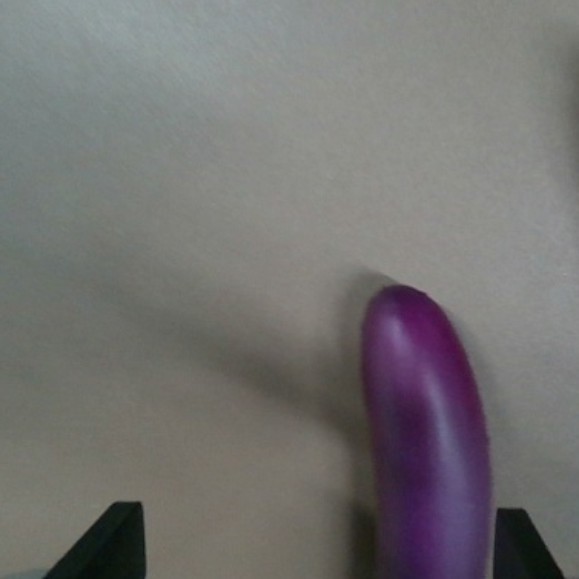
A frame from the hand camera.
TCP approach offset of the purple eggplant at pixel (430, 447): 2 centimeters
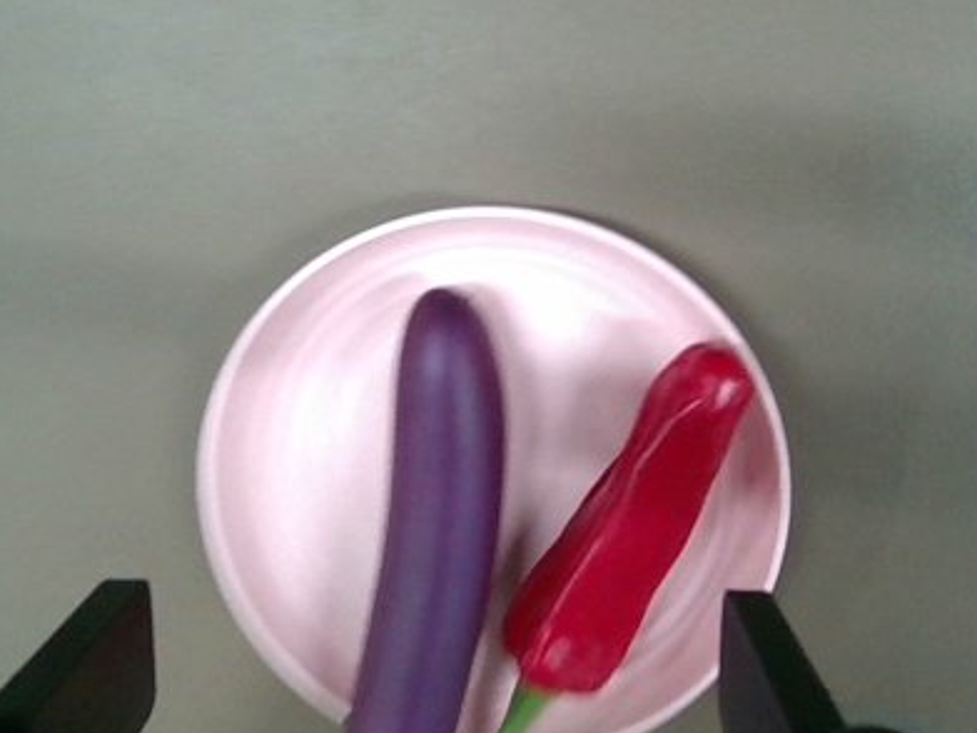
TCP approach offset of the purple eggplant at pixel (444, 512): 14 centimeters
